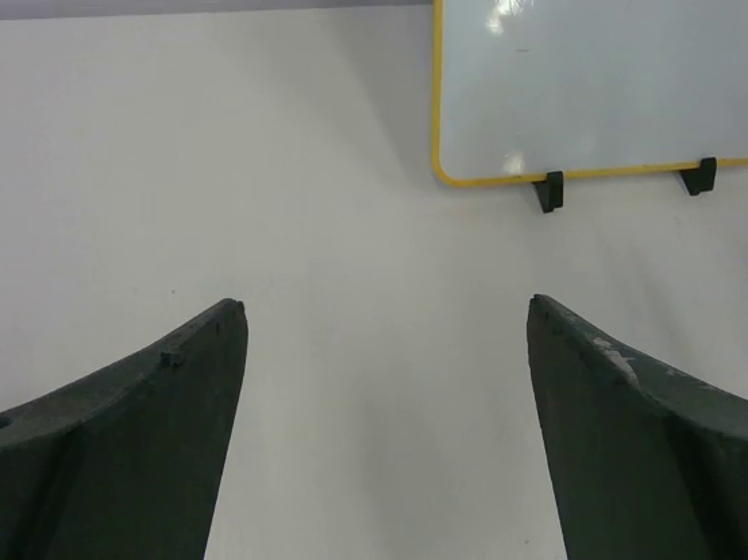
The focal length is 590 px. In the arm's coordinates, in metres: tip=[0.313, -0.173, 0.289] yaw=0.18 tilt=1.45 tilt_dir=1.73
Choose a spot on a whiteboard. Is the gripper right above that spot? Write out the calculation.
Whiteboard: pixel (632, 23)
Spot straight below the gripper: (340, 490)
Offset right in the image: about 0.212 m
Offset up in the image: about 0.320 m
Image right, in the arm's axes = (cos(yaw), sin(yaw)) = (cos(0.18), sin(0.18)) = (0.984, 0.179)
Image up, in the arm's axes = (-sin(yaw), cos(yaw)) = (-0.179, 0.984)
Move = offset right * image right + offset up * image up = 0.212 * (0.984, 0.179) + 0.320 * (-0.179, 0.984) = (0.151, 0.353) m
New position = tip + move = (0.313, -0.173) + (0.151, 0.353) = (0.464, 0.180) m
Distance to move = sqrt(0.151^2 + 0.353^2) = 0.384 m
Lined up (within 0.02 m)? 0.384 >= 0.02, so no
